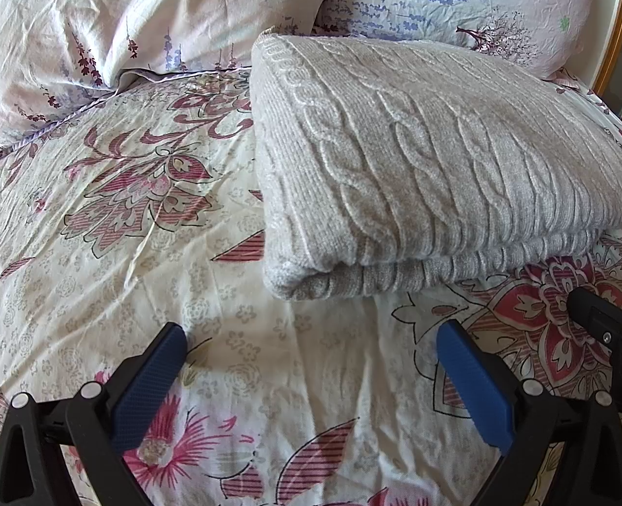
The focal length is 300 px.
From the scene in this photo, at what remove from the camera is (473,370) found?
0.080 metres

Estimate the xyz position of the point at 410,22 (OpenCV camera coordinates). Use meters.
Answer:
(0.108, -0.247, 0.238)

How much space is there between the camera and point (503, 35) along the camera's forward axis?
237 millimetres

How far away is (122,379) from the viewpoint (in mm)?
70

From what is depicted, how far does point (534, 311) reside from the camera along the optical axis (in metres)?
0.117

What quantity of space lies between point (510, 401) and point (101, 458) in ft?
0.325

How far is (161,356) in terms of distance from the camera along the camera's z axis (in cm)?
8.8

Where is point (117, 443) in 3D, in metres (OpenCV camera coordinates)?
(-0.051, 0.051, 0.054)

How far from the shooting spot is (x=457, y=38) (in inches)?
9.84

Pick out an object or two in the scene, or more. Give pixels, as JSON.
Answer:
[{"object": "grey cable-knit sweater", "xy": [431, 159]}, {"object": "flowered bed cover", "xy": [119, 266]}]

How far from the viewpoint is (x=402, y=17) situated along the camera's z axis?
0.769ft

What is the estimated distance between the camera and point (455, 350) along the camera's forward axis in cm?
9.4

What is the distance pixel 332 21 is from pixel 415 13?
0.094m

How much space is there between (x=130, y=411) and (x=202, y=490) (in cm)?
4.3
